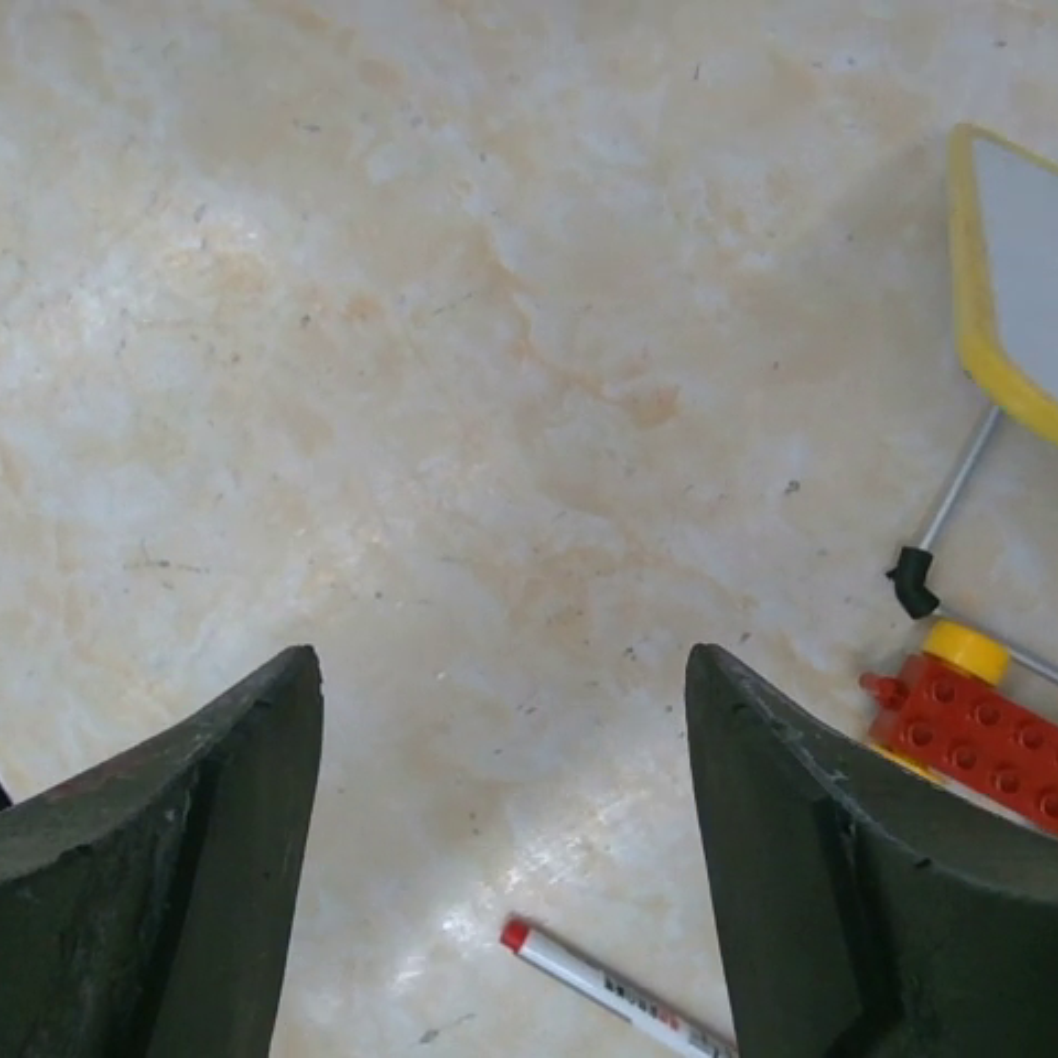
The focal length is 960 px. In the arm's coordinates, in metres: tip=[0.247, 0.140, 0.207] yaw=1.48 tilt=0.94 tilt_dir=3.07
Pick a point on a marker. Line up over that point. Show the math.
Marker: at (534, 946)
Where the gripper would land: (526, 632)
Gap right in the picture ≈ 0.004 m
Gap up in the picture ≈ -0.109 m
Picture right, in the arm's axes = (cos(yaw), sin(yaw)) = (cos(1.48), sin(1.48)) = (0.091, 0.996)
Picture up, in the arm's axes = (-sin(yaw), cos(yaw)) = (-0.996, 0.091)
Move = gap right · picture right + gap up · picture up = 0.004 · (0.091, 0.996) + (-0.109) · (-0.996, 0.091) = (0.109, -0.006) m
New position = tip + move = (0.247, 0.140) + (0.109, -0.006) = (0.356, 0.134) m
Length of the move = √(0.109² + (-0.006)²) = 0.109 m
Lined up to begin with (within 0.02 m)? 0.109 ≥ 0.02, so no
